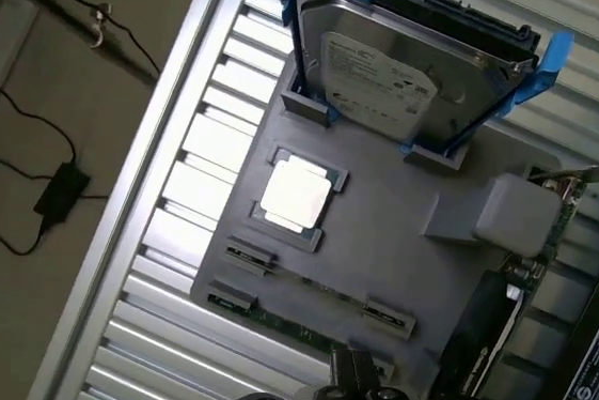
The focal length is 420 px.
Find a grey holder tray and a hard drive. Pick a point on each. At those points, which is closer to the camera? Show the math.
Grey holder tray: at (404, 249), depth ~ 31.0 cm
Hard drive: at (404, 68), depth ~ 19.2 cm
Comparison: 19.2 < 31.0
Closer: hard drive
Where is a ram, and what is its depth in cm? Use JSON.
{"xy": [296, 326], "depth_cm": 31.3}
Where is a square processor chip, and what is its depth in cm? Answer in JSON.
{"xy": [294, 193], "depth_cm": 29.8}
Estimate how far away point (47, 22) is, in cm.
119.2
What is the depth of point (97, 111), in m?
1.189
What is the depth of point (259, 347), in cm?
32.7
